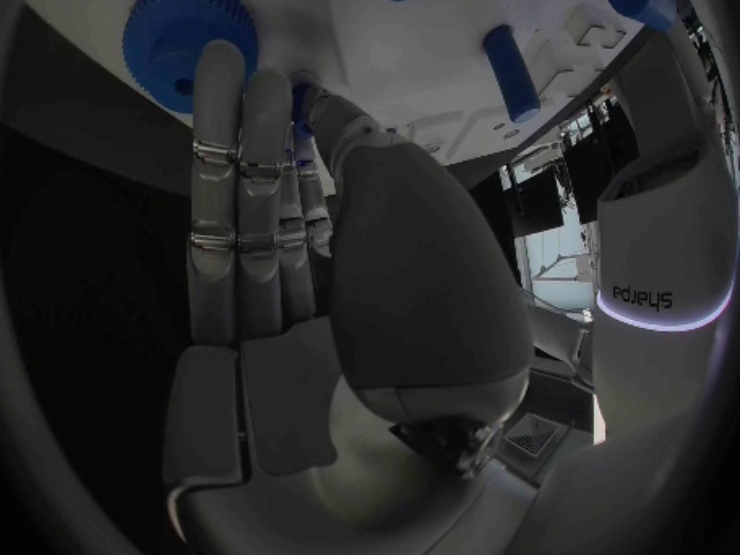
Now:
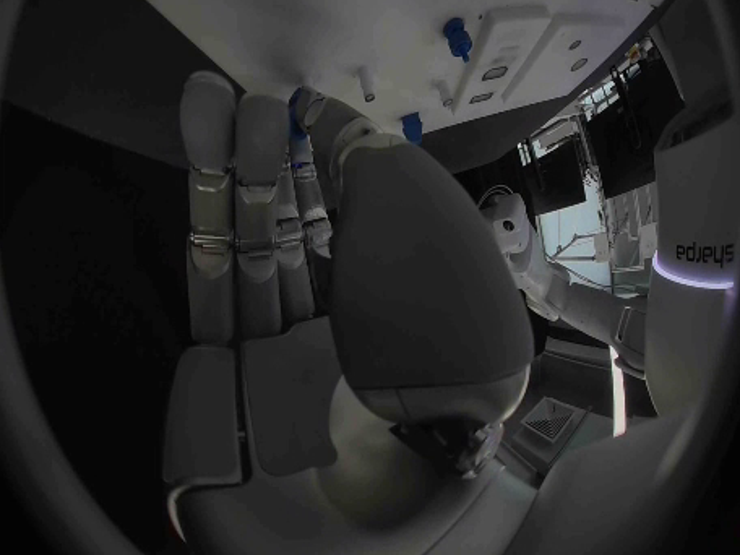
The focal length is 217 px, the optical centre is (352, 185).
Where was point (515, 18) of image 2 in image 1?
[434, 124]
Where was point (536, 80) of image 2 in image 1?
[473, 146]
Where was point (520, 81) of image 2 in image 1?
[456, 150]
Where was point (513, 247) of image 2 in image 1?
hidden
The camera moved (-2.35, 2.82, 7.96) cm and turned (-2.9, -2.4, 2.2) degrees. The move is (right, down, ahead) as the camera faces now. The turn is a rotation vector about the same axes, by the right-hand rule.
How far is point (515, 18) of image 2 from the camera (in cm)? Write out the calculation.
In image 1: (434, 124)
Lens distortion: too large to triangulate
Estimated depth ≈ 9.9 cm
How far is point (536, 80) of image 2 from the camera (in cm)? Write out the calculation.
In image 1: (473, 146)
Lens distortion: too large to triangulate
Estimated depth ≈ 16.9 cm
